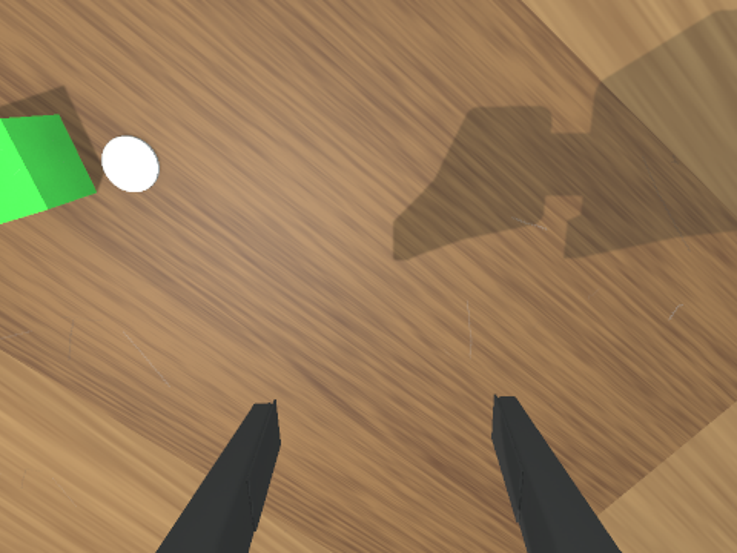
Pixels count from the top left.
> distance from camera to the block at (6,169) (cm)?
I'd estimate 21 cm.
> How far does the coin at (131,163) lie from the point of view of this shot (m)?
I'd say 0.24 m.
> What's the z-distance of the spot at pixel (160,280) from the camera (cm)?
The spot at pixel (160,280) sits about 27 cm away.
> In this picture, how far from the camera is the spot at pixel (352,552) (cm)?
The camera is 32 cm from the spot at pixel (352,552).
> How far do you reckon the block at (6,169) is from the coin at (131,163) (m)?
It's about 0.05 m.
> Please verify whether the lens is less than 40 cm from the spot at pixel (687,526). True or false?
True
